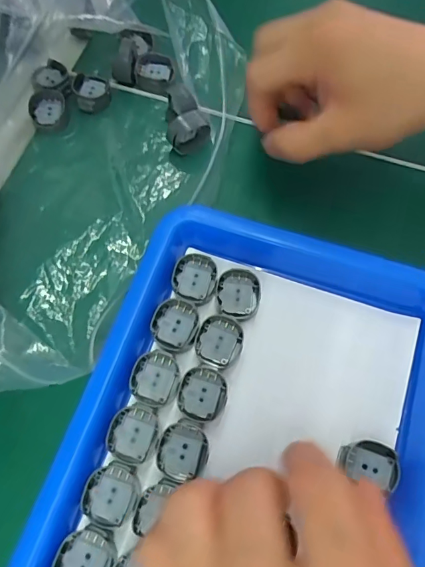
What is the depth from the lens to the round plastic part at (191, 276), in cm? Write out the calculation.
Edges: (195, 253), (195, 305)
Actual size across the line of sight ≈ 3.0 cm
Size in the image = 305 - 253 = 52 px
Focal length ≈ 450 px
Distance from the camera = focal length * actual size / size in the image = 450 * 3.0 / 52 = 26.0 cm
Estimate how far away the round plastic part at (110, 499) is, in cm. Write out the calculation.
Edges: (125, 465), (100, 526)
Actual size across the line of sight ≈ 3.2 cm
Size in the image = sqrt((125 - 100)^2 + (526 - 465)^2) = 66 px
Distance from the camera = focal length * actual size / size in the image = 450 * 3.2 / 66 = 21.8 cm
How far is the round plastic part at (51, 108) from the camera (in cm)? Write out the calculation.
Edges: (48, 89), (48, 132)
Actual size across the line of sight ≈ 3.1 cm
Size in the image = 132 - 89 = 43 px
Distance from the camera = focal length * actual size / size in the image = 450 * 3.1 / 43 = 32.4 cm
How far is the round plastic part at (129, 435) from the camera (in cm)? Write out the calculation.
Edges: (136, 404), (135, 466)
Actual size across the line of sight ≈ 3.1 cm
Size in the image = sqrt((136 - 135)^2 + (466 - 404)^2) = 62 px
Distance from the camera = focal length * actual size / size in the image = 450 * 3.1 / 62 = 22.5 cm
